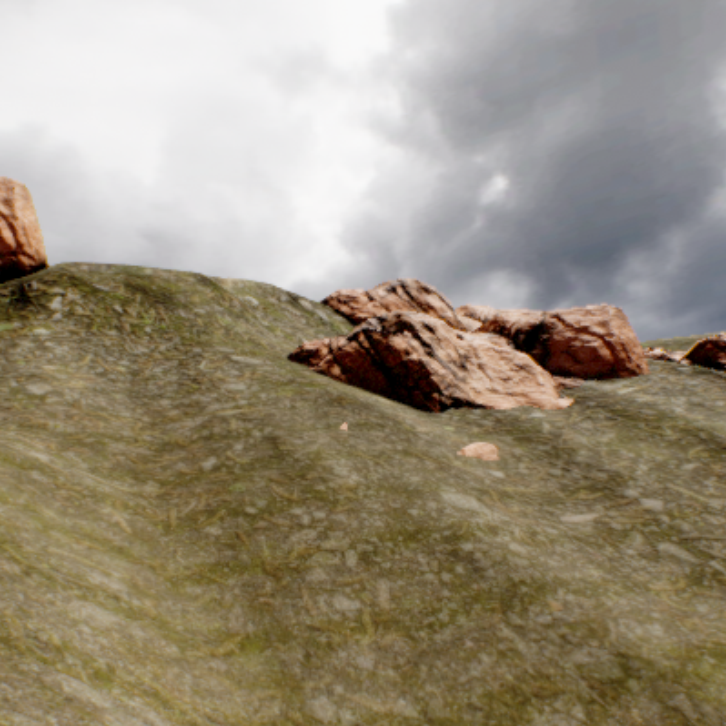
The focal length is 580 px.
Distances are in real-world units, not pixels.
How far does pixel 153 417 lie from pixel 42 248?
28284mm

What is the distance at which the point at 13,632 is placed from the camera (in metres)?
11.0

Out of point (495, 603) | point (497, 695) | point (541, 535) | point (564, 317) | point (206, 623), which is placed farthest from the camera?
point (564, 317)

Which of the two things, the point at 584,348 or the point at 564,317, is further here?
the point at 564,317

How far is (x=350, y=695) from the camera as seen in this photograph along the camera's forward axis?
13.6 meters

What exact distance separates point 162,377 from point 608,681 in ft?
94.5

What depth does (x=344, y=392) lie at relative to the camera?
34.0 m

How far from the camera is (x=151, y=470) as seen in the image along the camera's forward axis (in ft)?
79.2

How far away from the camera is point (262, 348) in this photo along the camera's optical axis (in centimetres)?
4300

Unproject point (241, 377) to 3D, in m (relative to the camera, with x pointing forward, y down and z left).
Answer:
(35.52, 1.05, 7.44)

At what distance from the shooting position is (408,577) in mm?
18073

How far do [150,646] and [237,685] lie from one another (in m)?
2.30

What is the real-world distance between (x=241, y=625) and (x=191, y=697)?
3.44m

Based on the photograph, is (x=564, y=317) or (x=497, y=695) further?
(x=564, y=317)

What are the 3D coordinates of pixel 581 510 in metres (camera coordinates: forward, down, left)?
(24.23, 6.33, -9.24)

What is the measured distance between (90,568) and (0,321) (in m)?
29.5

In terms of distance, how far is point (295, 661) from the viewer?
1458 centimetres

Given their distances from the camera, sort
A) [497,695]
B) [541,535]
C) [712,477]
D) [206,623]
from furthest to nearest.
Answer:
[712,477] → [541,535] → [206,623] → [497,695]

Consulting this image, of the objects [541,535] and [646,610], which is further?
[541,535]

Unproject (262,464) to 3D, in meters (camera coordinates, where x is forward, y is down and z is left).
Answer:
(24.60, 4.46, 4.29)

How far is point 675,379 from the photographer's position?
3898 cm

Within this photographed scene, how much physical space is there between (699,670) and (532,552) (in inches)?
237

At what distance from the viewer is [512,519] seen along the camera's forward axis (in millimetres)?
22294
